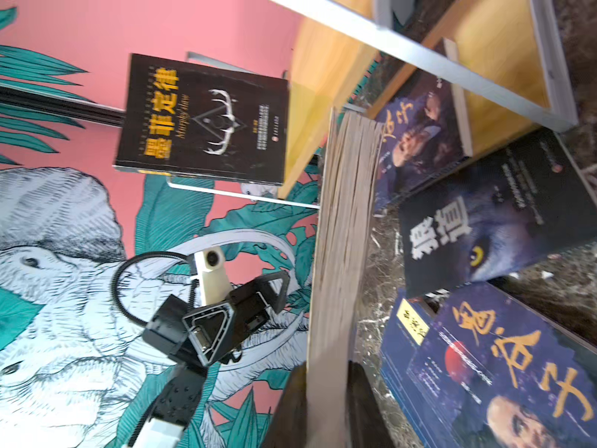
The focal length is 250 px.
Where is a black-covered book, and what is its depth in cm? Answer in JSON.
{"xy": [206, 117], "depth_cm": 34.5}
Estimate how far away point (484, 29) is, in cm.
26.6
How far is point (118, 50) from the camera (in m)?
0.56
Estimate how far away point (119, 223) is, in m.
0.71
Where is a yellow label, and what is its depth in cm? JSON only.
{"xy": [408, 316], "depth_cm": 36.9}
